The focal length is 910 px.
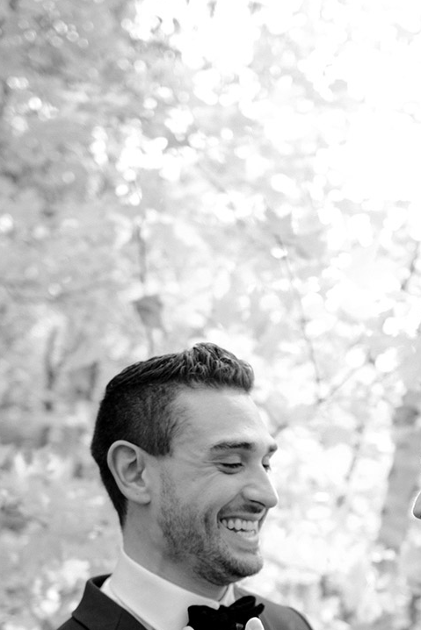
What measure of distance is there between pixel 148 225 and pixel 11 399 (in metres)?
1.78

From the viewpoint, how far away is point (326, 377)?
499 centimetres

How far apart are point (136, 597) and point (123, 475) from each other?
1.34 ft

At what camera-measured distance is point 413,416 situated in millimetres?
4738

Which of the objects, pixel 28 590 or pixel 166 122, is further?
pixel 166 122

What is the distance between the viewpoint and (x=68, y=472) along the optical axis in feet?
14.9

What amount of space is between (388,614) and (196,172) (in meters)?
2.74

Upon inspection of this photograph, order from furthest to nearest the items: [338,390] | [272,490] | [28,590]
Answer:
1. [338,390]
2. [28,590]
3. [272,490]

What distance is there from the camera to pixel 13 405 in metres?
6.42

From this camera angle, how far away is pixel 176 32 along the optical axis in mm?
5619

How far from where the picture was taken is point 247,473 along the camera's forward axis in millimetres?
2713

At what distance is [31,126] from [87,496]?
7.17 ft

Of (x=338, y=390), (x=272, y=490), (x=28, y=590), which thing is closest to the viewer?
(x=272, y=490)

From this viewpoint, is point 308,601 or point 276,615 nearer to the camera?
point 276,615

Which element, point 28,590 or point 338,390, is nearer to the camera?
point 28,590

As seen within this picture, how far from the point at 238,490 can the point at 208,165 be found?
2.83 meters

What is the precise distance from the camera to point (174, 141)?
509cm

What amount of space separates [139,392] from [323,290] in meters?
2.31

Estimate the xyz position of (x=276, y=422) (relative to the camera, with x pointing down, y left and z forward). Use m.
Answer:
(0.57, -0.35, 4.77)

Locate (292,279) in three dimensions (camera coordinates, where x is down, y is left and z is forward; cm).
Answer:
(-18, -43, 482)

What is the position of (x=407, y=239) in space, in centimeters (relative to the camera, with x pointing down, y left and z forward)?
(-46, -120, 556)

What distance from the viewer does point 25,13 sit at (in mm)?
4815

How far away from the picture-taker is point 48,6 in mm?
4900
